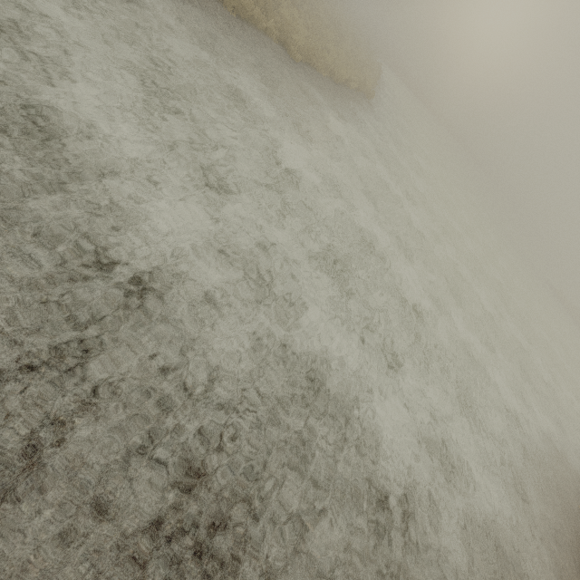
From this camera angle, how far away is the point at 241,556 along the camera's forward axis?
295 centimetres

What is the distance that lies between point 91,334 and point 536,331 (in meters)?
23.9

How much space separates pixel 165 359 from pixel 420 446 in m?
5.04

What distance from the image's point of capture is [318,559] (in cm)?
341

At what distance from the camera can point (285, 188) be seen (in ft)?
22.7

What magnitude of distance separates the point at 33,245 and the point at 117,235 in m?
0.85

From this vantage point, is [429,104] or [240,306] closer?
[240,306]

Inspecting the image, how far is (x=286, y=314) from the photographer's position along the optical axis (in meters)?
4.98

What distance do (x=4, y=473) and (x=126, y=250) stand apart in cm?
242

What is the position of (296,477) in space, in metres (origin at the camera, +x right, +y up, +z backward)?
(0.09, -2.40, -3.72)

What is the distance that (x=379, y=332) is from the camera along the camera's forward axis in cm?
661

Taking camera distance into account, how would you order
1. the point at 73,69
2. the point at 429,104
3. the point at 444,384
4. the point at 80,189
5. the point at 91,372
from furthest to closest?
the point at 429,104
the point at 444,384
the point at 73,69
the point at 80,189
the point at 91,372

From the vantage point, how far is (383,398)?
5586 millimetres

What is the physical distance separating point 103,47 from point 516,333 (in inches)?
741

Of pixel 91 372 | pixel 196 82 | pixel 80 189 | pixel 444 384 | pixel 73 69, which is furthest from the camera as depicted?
pixel 444 384

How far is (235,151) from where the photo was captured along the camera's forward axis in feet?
20.7

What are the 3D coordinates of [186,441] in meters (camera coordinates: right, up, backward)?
(-1.12, -1.64, -3.13)

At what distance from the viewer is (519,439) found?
8.66 meters

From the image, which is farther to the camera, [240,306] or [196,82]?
[196,82]

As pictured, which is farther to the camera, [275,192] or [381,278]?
[381,278]

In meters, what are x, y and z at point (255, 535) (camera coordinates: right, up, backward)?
(-0.38, -2.63, -3.12)

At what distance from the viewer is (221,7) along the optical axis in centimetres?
957

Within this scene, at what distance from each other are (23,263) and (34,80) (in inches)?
117
